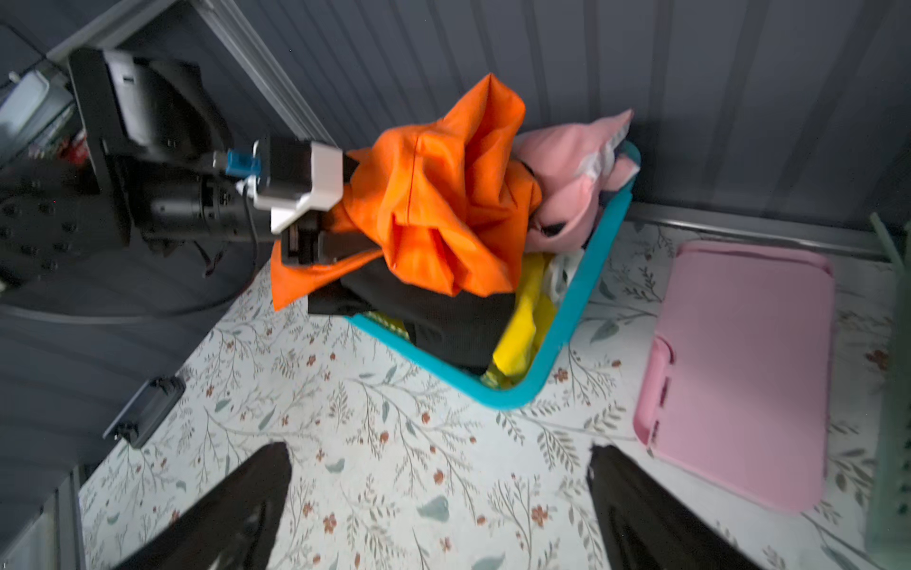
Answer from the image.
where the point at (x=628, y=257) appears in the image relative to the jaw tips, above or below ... Above
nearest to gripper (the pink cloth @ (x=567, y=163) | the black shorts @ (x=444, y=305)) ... The black shorts
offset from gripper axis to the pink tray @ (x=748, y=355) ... Right 237 mm, then down 72 mm
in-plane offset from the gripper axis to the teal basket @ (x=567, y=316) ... Right 92 mm, then down 42 mm
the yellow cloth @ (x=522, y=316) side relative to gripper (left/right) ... Right
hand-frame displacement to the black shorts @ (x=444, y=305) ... Left 1 mm, then down 35 mm, then forward 145 mm
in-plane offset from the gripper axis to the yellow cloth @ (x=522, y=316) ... Right 60 mm, then down 47 mm
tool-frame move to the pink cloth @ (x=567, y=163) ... Right 94 mm, then up 53 mm, then forward 196 mm
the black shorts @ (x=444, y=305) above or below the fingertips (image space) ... Above
